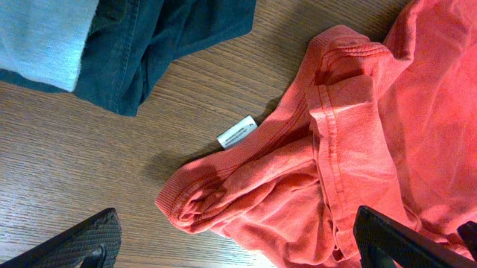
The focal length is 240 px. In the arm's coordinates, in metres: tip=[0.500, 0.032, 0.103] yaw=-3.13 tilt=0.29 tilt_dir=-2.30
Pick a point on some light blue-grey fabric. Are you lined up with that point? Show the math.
Light blue-grey fabric: pixel (45, 25)
Where the gripper would land: (213, 144)
Offset right in the image ≈ -0.073 m
Offset up in the image ≈ 0.075 m
Image right, in the arm's axes = (cos(yaw), sin(yaw)) = (cos(-3.13), sin(-3.13)) = (-1.000, -0.012)
Image up, in the arm's axes = (-sin(yaw), cos(yaw)) = (0.012, -1.000)
Move = offset right × image right + offset up × image up = -0.073 × (-1.000, -0.012) + 0.075 × (0.012, -1.000) = (0.074, -0.074) m
Target = tip + move = (0.500, 0.032) + (0.074, -0.074) = (0.574, -0.042) m
Length of the move = √(0.074² + (-0.074)²) = 0.105 m
Lined up (within 0.02 m)? 0.105 ≥ 0.02, so no
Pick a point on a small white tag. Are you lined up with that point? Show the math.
Small white tag: pixel (237, 132)
Where the gripper would land: (213, 144)
Offset right in the image ≈ 0.020 m
Offset up in the image ≈ 0.009 m
Image right, in the arm's axes = (cos(yaw), sin(yaw)) = (cos(-3.13), sin(-3.13)) = (-1.000, -0.012)
Image up, in the arm's axes = (-sin(yaw), cos(yaw)) = (0.012, -1.000)
Move = offset right × image right + offset up × image up = 0.020 × (-1.000, -0.012) + 0.009 × (0.012, -1.000) = (-0.020, -0.009) m
Target = tip + move = (0.500, 0.032) + (-0.020, -0.009) = (0.480, 0.023) m
Length of the move = √((-0.020)² + (-0.009)²) = 0.022 m
Lined up (within 0.02 m)? 0.022 ≥ 0.02, so no
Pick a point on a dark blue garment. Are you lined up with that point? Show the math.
Dark blue garment: pixel (161, 30)
Where the gripper would land: (213, 144)
Offset right in the image ≈ -0.032 m
Offset up in the image ≈ 0.081 m
Image right, in the arm's axes = (cos(yaw), sin(yaw)) = (cos(-3.13), sin(-3.13)) = (-1.000, -0.012)
Image up, in the arm's axes = (-sin(yaw), cos(yaw)) = (0.012, -1.000)
Move = offset right × image right + offset up × image up = -0.032 × (-1.000, -0.012) + 0.081 × (0.012, -1.000) = (0.033, -0.081) m
Target = tip + move = (0.500, 0.032) + (0.033, -0.081) = (0.533, -0.049) m
Length of the move = √(0.033² + (-0.081)²) = 0.087 m
Lined up (within 0.02 m)? 0.087 ≥ 0.02, so no
